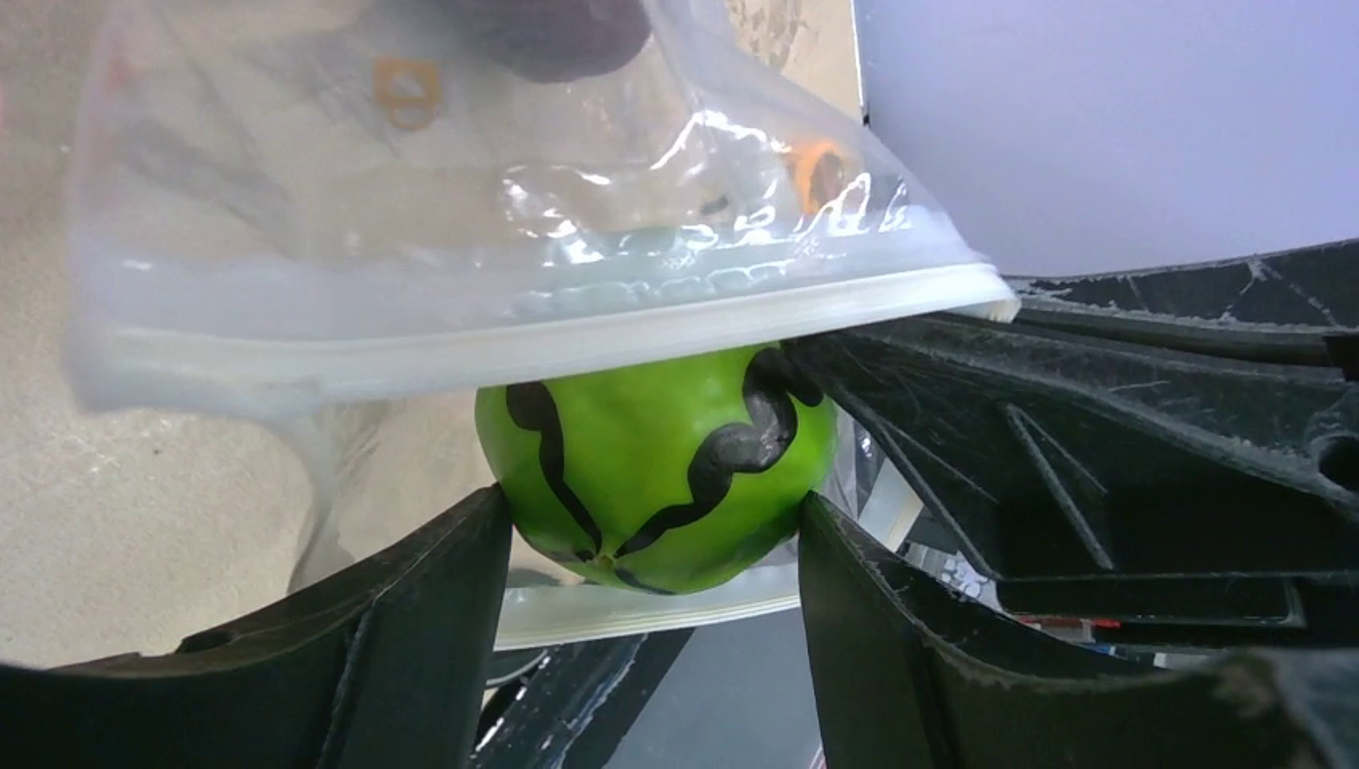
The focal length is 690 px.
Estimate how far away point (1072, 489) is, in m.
0.129
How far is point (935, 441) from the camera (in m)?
0.128
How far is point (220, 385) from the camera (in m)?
0.079
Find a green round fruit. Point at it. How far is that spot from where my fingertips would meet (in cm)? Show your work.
Where the fingertips would meet: pixel (654, 502), depth ≈ 14.8 cm
Green round fruit: pixel (662, 457), depth ≈ 11.5 cm
Ahead = object depth − fingertip depth = 11.5 − 14.8 = -3.3 cm
Right of the fingertips ≈ 0.3 cm
Down from the fingertips ≈ -1.3 cm
Total distance = √(ahead² + right² + down²) = √((-3.3)² + 0.3² + (-1.3)²) = 3.6 cm
